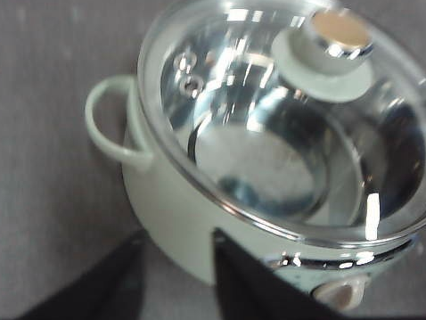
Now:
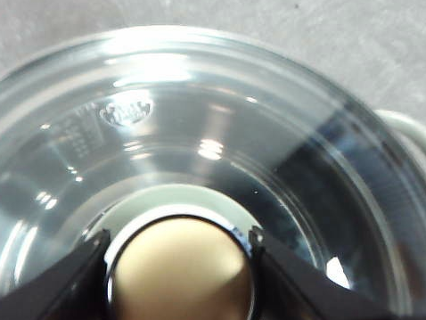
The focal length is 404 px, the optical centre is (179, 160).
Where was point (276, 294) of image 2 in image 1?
on the gripper
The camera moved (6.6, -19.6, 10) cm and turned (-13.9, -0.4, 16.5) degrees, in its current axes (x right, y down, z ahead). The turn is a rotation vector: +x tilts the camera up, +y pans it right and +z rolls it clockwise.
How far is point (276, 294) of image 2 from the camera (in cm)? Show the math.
In image 1: it moves with the camera, so can't triangulate
Depth by eye: about 10.2 cm
